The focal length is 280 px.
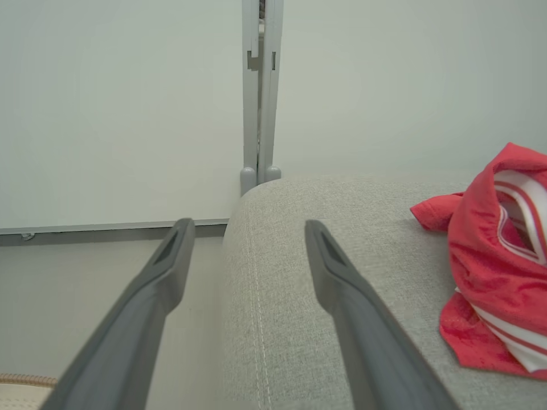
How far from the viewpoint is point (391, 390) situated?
5.7 cm

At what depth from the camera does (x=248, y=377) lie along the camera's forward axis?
218 millimetres

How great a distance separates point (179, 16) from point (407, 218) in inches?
21.17

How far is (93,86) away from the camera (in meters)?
0.550

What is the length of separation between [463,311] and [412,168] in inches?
24.77

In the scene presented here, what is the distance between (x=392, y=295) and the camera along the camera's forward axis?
24.3cm

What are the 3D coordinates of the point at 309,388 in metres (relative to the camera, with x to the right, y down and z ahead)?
(0.024, 0.125, 0.193)

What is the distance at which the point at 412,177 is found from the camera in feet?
1.396

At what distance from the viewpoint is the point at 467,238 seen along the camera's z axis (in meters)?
0.218

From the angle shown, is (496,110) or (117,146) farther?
(496,110)

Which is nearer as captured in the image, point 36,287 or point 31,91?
point 31,91

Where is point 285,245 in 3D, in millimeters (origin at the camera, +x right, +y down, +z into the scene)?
(12, 44, 308)

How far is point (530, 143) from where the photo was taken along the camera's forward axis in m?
0.802

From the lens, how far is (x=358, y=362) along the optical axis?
66 millimetres

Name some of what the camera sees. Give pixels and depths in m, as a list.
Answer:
- grey post (259, 85): 0.619 m

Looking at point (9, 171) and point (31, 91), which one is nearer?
point (31, 91)

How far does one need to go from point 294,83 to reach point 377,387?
25.26 inches

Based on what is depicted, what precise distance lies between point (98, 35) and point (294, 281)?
59.5 cm
